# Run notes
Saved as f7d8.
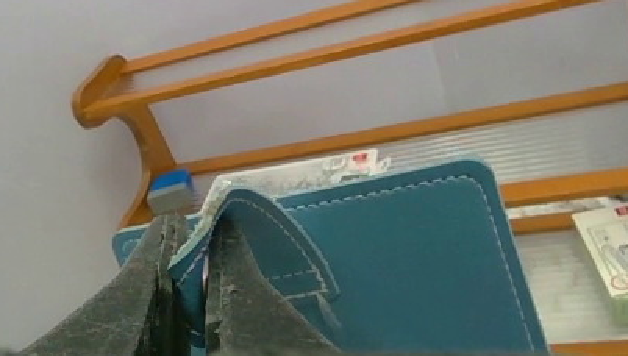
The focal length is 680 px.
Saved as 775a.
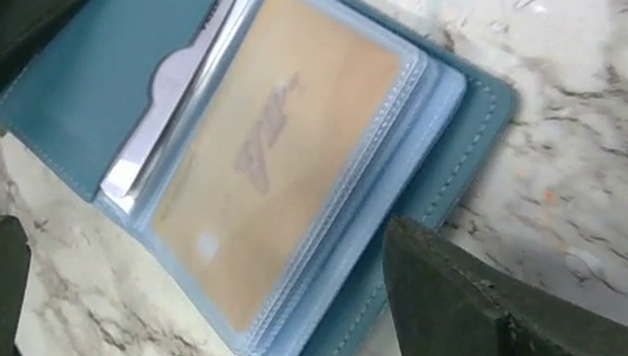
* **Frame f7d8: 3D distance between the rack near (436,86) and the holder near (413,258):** 77.9cm.
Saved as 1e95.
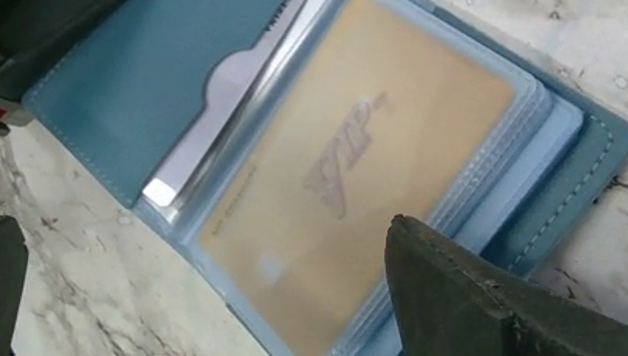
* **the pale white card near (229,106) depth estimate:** 20.0cm.
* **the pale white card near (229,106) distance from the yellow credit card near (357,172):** 4.6cm.
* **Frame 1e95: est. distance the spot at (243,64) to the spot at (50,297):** 16.9cm.
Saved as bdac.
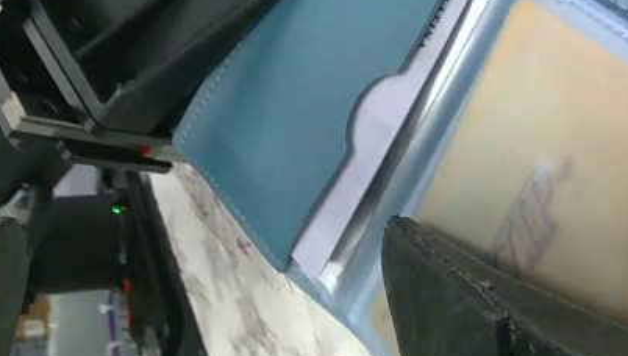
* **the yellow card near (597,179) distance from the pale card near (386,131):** 5.6cm.
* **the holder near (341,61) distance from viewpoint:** 17.3cm.
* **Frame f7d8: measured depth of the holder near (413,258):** 16.0cm.
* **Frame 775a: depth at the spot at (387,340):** 19.4cm.
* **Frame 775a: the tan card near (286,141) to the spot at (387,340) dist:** 6.2cm.
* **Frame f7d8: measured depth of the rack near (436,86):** 91.4cm.
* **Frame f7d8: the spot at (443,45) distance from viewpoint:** 87.6cm.
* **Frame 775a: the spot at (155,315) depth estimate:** 26.5cm.
